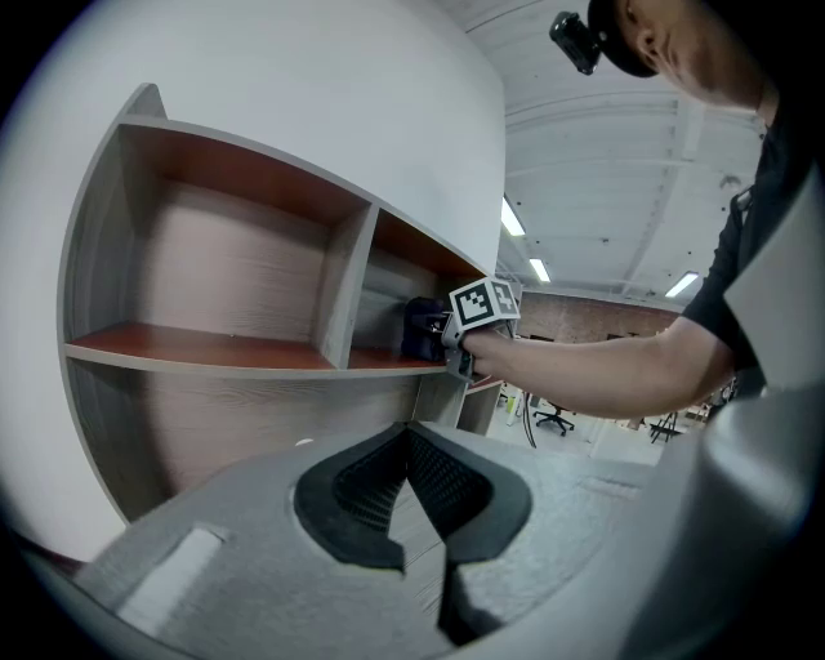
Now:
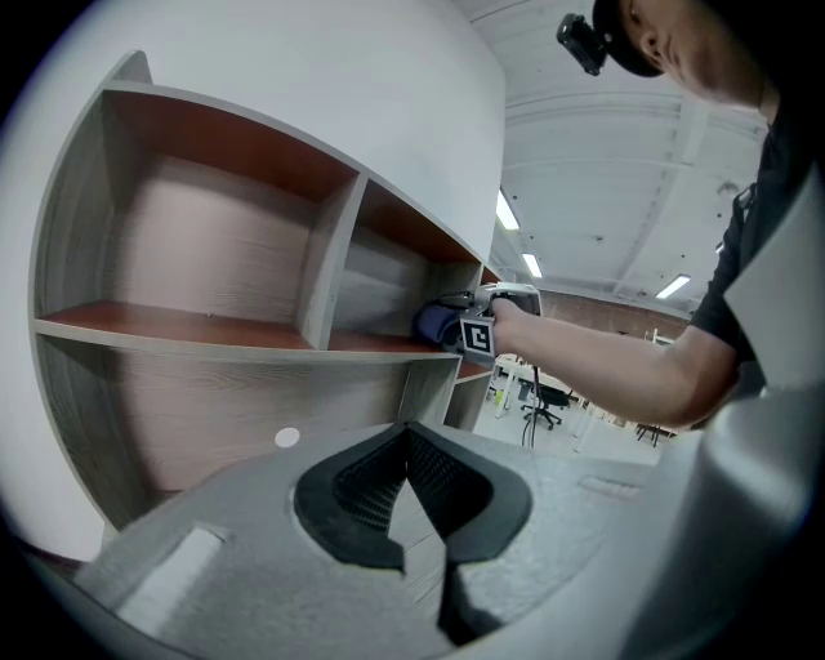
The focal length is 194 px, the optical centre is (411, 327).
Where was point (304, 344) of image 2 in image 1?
[325, 364]
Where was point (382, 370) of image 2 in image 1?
[394, 382]
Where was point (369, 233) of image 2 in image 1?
[380, 253]
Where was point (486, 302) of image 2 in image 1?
moved
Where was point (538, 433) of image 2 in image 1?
[549, 439]
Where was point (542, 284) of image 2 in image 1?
[550, 288]
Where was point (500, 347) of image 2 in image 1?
moved
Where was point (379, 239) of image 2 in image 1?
[390, 257]
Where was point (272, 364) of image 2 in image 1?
[292, 379]
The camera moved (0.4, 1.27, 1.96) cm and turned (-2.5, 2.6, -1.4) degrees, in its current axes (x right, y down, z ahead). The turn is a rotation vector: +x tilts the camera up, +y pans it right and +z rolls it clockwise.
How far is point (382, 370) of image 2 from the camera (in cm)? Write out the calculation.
Same point in image 1: (394, 382)
Lens distortion: small
Corrected for the turn = (394, 382) rotated by (2.5, -2.6, 1.4) degrees = (384, 373)
Parallax in y = 373 - 370 = 3 px, too small to triangulate
Depth ≈ 45.4 cm
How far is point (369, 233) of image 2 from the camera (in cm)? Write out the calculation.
Same point in image 1: (380, 253)
Lens distortion: small
Corrected for the turn = (380, 253) rotated by (2.5, -2.6, 1.4) degrees = (372, 242)
Parallax in y = 242 - 233 = 9 px, too small to triangulate
Depth ≈ 35.7 cm
